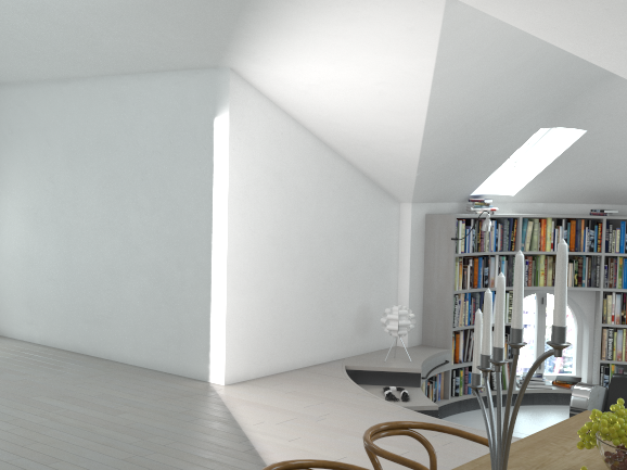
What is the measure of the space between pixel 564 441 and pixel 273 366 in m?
4.93

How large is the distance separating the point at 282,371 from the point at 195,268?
1257mm

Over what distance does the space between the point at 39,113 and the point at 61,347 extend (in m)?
2.32

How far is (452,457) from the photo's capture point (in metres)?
6.17

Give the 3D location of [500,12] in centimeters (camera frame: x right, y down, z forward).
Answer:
(113, -135, 593)

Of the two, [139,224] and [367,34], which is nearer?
[367,34]

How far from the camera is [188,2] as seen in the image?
6859 mm

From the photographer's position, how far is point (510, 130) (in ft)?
29.5

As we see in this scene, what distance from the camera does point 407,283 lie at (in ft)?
32.5

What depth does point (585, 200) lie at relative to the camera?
424 inches

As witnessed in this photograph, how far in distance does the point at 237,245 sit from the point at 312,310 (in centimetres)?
124

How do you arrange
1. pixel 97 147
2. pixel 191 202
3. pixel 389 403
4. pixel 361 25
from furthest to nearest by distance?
1. pixel 97 147
2. pixel 191 202
3. pixel 389 403
4. pixel 361 25

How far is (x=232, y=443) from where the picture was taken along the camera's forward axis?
6277mm

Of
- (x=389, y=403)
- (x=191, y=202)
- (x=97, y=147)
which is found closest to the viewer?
(x=389, y=403)

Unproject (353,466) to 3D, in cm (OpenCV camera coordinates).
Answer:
(14, 85, 356)

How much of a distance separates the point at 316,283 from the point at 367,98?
199 cm

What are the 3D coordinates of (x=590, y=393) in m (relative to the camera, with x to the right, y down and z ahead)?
(2.38, 1.36, 8.51)

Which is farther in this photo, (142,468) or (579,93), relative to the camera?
(579,93)

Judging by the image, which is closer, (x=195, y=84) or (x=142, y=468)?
(x=142, y=468)

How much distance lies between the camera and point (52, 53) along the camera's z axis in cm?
849

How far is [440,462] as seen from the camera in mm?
6043

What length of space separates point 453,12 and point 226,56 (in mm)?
2126

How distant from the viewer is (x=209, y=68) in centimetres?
789
